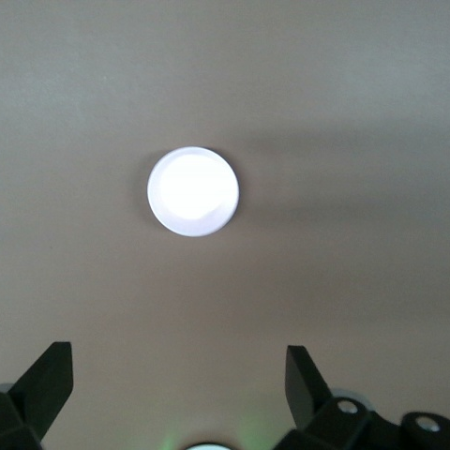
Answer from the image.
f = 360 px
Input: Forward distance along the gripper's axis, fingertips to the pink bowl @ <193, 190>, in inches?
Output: Approximately 14.1 inches.
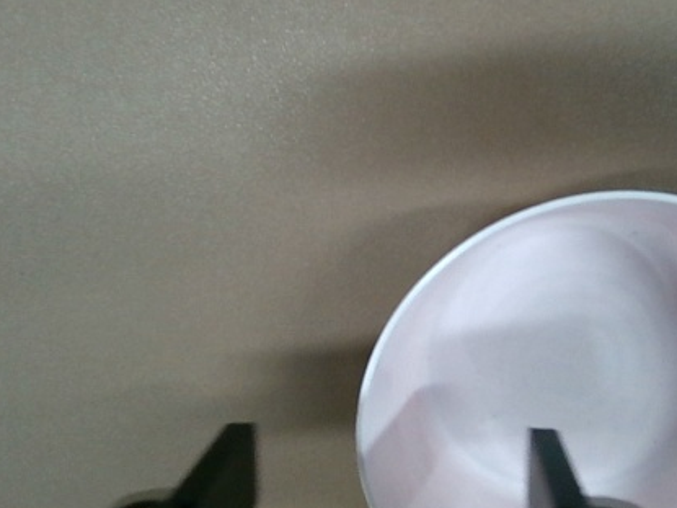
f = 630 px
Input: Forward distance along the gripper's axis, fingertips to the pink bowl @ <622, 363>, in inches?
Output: Approximately 1.0 inches.
